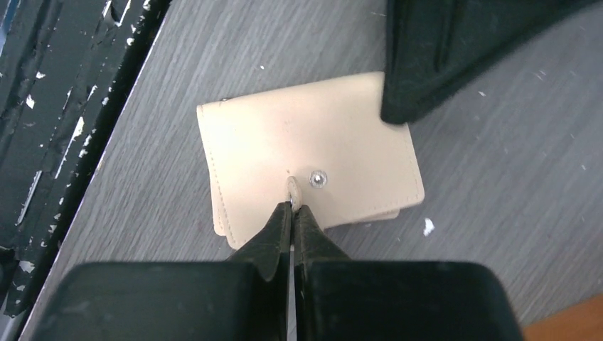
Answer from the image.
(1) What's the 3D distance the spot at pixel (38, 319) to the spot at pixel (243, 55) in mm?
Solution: ~213 mm.
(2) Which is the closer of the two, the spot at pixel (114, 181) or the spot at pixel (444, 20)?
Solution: The spot at pixel (444, 20).
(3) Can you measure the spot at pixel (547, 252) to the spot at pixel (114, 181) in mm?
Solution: ~270 mm.
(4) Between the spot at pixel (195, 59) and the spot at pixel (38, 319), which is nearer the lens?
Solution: The spot at pixel (195, 59).
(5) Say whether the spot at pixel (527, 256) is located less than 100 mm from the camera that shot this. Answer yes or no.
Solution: No.
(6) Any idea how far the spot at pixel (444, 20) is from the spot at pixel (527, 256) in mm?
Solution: ~160 mm.
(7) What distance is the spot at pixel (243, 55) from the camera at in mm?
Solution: ~168 mm.
